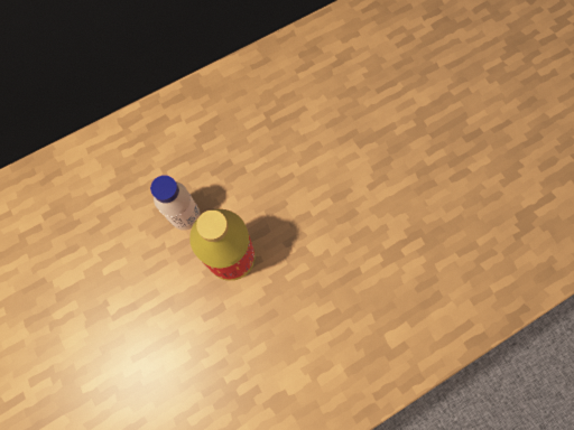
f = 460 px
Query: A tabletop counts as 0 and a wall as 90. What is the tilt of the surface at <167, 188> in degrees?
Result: 1
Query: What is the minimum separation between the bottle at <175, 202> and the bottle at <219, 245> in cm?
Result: 3
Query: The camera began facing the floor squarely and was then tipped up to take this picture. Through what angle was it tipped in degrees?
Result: 16
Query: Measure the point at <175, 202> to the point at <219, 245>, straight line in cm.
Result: 10
